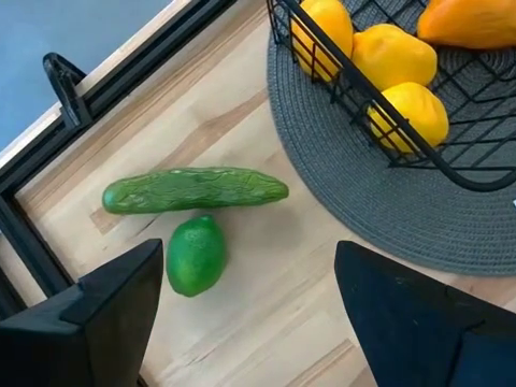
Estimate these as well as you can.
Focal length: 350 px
**To get my fingers lined up with the lime at pixel (197, 251), which way and how far do I move sideways?
Options: right: 3 centimeters | left: 3 centimeters**
left: 3 centimeters

**Relative to my gripper, is the yellow lemon at pixel (396, 58) on the left or the right?
Options: right | left**
right

**The cucumber at pixel (183, 188): left or right of the hand?
Options: left | right**
left

**Which one, up or down in the camera frame, makes the tool point straight at the yellow lemon at pixel (396, 58)?
Options: down | up**
up

**Distance from the jaw tips to the lime at pixel (197, 251) along the approach axis?
Options: 15 centimeters | 31 centimeters**
15 centimeters

